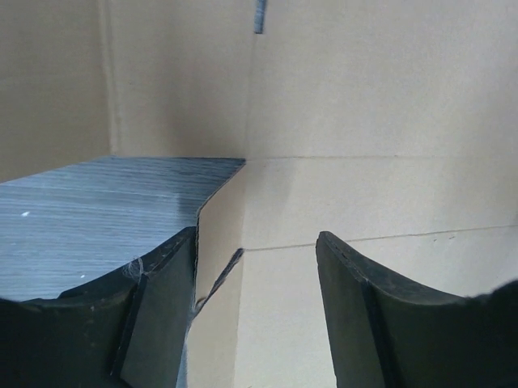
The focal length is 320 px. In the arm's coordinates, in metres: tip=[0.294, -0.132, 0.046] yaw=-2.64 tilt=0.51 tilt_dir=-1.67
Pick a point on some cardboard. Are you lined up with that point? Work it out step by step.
Cardboard: at (369, 113)
Going straight down, the gripper lands at: (239, 205)
Error right in the image: about 0.077 m
Error up in the image: about 0.045 m
Image right, in the arm's axes = (cos(yaw), sin(yaw)) = (cos(-2.64), sin(-2.64)) = (-0.877, -0.481)
Image up, in the arm's axes = (-sin(yaw), cos(yaw)) = (0.481, -0.877)
Move = error right * image right + error up * image up = 0.077 * (-0.877, -0.481) + 0.045 * (0.481, -0.877) = (-0.046, -0.077) m
Target = tip + move = (0.294, -0.132) + (-0.046, -0.077) = (0.248, -0.209) m
Length of the move = sqrt((-0.046)^2 + (-0.077)^2) = 0.090 m
Lined up (within 0.02 m)? 0.090 >= 0.02, so no
